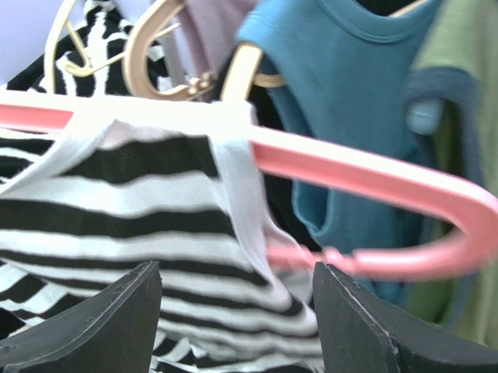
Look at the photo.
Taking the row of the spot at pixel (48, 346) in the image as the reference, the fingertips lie above it.
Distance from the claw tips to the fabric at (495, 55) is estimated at 0.217 metres.
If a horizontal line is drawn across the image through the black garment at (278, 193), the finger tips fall below it.
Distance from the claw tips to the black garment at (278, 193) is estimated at 0.273 metres.
